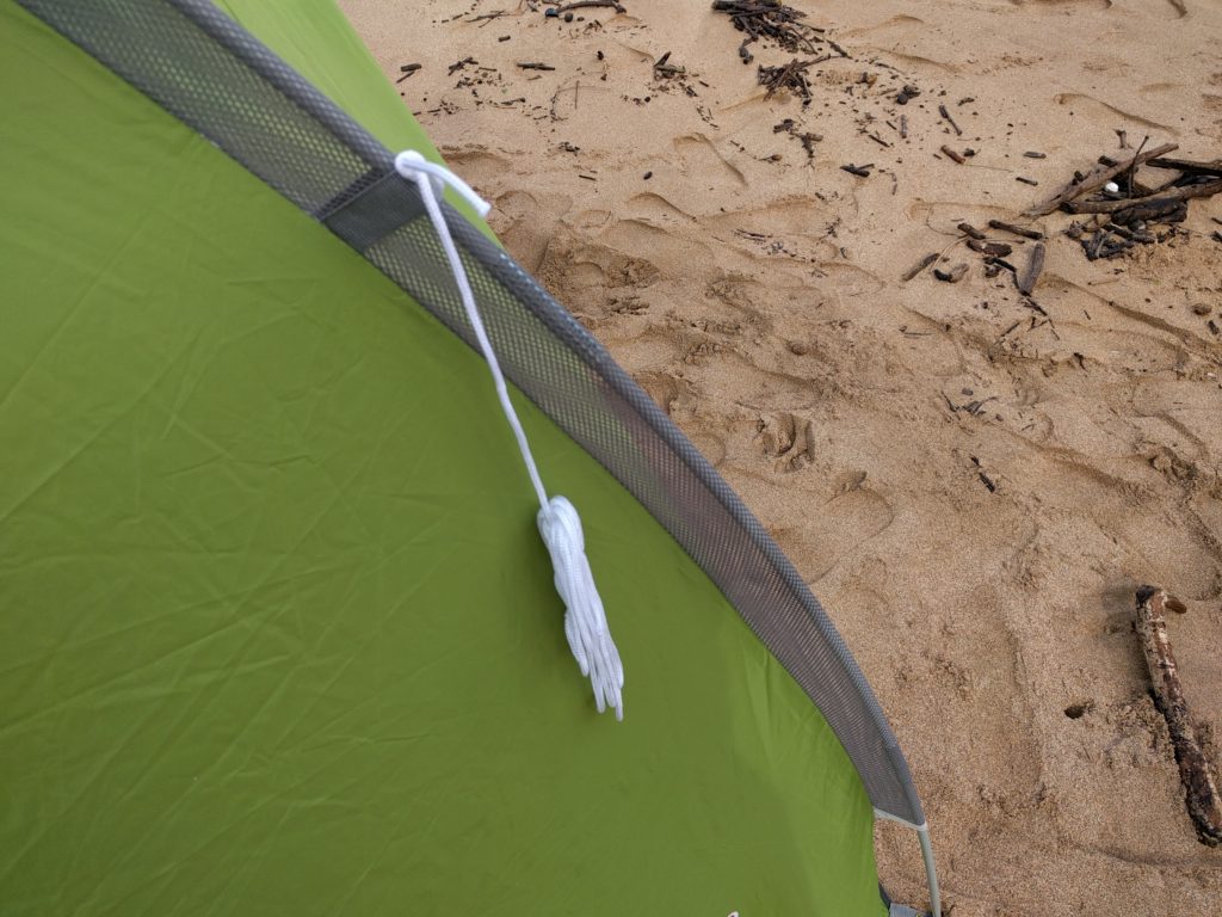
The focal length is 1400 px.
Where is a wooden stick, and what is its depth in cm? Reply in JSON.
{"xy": [1097, 180], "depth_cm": 156.8}
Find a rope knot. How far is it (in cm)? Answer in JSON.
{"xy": [551, 511], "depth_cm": 68.2}
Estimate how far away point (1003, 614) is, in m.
1.142
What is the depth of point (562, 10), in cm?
198.7
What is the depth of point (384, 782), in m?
0.654
